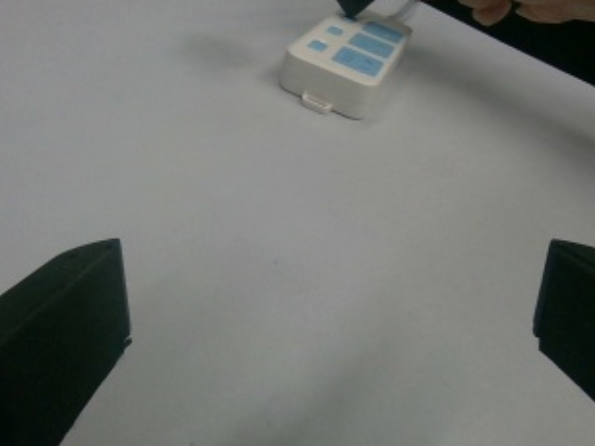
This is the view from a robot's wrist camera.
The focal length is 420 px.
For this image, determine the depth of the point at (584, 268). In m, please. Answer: 0.080 metres
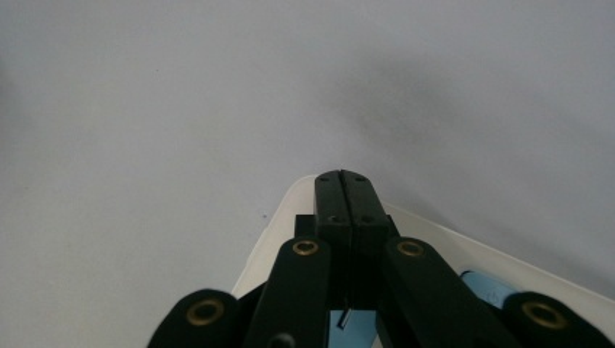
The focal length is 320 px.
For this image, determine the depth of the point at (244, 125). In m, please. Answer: 0.167 metres
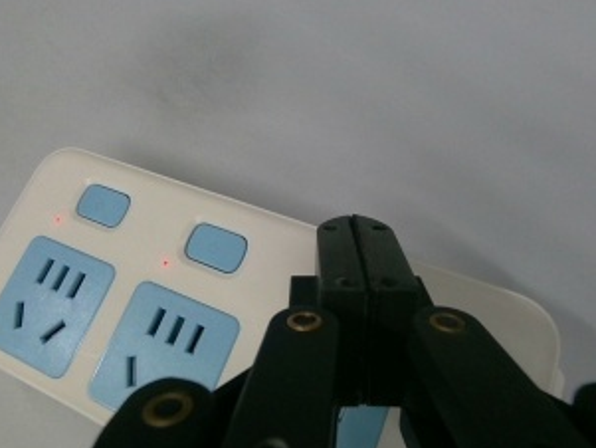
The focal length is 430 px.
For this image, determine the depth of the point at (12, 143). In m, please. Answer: 0.191 metres
